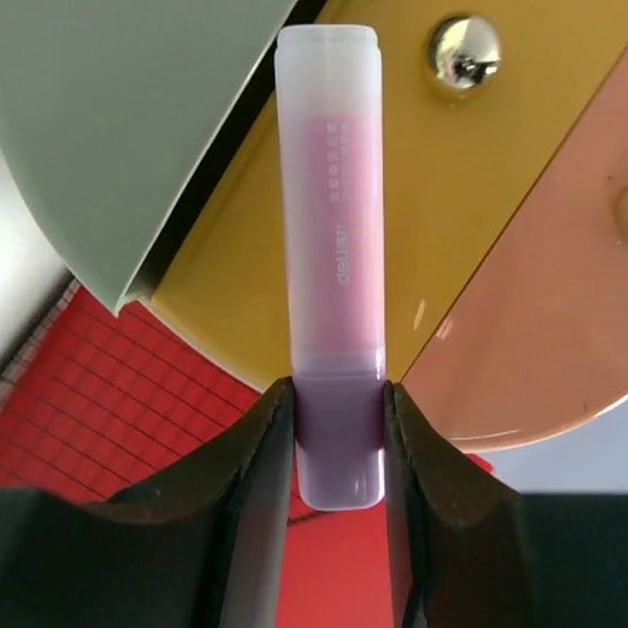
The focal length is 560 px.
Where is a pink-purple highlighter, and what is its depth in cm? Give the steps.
Location: (331, 234)
Opposite edges: (328, 24), (334, 510)
Apparent size = sqrt((334 - 328)^2 + (510 - 24)^2) = 486 px
True size ≈ 11.2 cm
Depth = focal length * true size / apparent size = 560 * 11.2 / 486 = 12.9 cm
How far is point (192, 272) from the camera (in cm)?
16.7
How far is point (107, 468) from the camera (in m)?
0.369
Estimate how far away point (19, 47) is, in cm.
12.9
